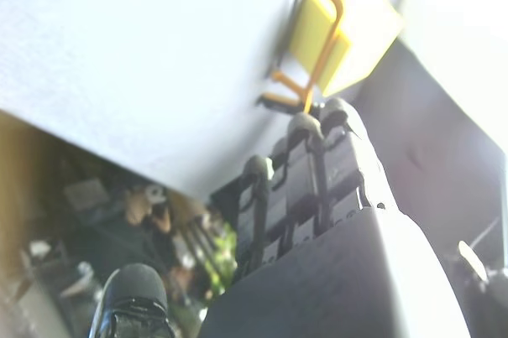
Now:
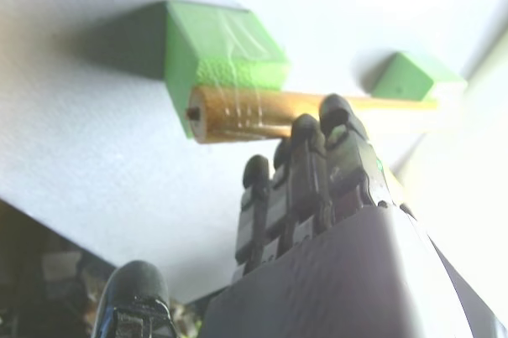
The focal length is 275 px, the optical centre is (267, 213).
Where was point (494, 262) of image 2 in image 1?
[504, 91]
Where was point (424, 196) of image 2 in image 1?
[428, 29]
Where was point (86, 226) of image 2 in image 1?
[61, 116]
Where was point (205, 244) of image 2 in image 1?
[195, 129]
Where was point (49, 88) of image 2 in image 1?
out of view
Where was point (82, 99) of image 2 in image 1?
out of view
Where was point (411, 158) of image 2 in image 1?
out of view
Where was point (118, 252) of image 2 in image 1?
[109, 146]
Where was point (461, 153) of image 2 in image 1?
out of view
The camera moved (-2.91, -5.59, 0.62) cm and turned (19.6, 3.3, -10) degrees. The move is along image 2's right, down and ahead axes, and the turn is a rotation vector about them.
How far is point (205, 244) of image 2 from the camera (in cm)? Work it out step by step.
Match in image 1: (195, 129)
Lens distortion: small
Without the rotation = (195, 129) rotated by (-19.6, -3.3, 10) degrees = (189, 213)
Shift in y = 213 − 244 = -31 px
Pixels from centre = 213 − 213 = 0 px
Depth = (focal length × move down − pixels from centre × move ahead) / shift = (275 × (-5.59) − 0 × 0.62) / (-31) = (-1537.25 − 0) / (-31) = -1537.25 / (-31) = 49.6 cm
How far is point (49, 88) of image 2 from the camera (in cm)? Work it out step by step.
Match in image 1: out of view, so can't triangulate
Depth by eye ≈ 17.2 cm
